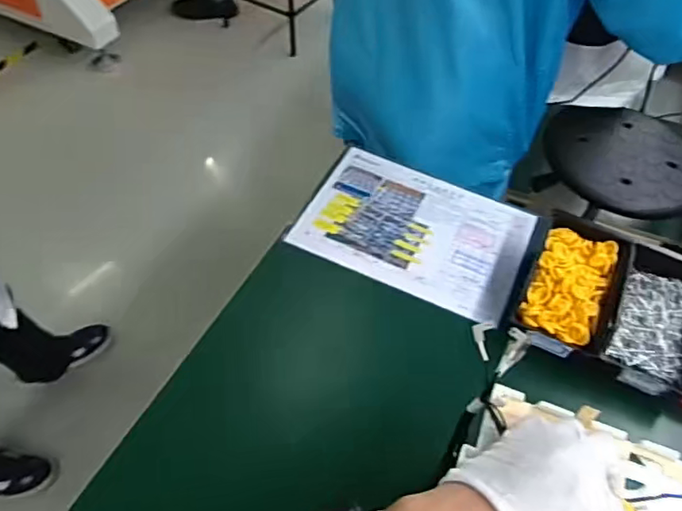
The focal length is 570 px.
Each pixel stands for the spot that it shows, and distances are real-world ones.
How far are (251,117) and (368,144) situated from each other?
166.7 centimetres

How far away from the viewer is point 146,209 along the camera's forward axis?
273.0cm

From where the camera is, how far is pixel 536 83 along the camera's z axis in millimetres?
808

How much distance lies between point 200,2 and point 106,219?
1.05m

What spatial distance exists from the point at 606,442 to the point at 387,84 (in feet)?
1.95

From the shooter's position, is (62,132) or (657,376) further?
(62,132)

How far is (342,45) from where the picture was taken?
2.938 ft

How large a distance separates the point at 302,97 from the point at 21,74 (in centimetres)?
106.8

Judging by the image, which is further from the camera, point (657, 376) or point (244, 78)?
point (244, 78)

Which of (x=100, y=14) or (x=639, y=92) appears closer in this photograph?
(x=639, y=92)

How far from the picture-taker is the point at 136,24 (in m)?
2.50

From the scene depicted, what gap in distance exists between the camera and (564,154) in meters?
1.12

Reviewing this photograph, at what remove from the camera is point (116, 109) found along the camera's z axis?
8.337 feet

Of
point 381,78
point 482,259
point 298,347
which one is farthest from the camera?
point 298,347

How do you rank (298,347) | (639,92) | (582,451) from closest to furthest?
(582,451) < (298,347) < (639,92)

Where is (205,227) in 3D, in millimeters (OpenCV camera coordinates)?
(-638, -133, 2756)

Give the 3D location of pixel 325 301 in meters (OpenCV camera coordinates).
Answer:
(-0.026, 0.077, 0.968)

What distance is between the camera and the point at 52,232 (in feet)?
8.60

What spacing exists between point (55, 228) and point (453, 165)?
224.6cm

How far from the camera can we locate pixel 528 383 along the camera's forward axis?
0.71 metres

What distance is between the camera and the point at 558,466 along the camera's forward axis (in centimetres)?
37.2

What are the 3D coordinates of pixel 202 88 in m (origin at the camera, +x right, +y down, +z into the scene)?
(-0.603, -0.729, 2.546)

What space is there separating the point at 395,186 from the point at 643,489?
1.679ft
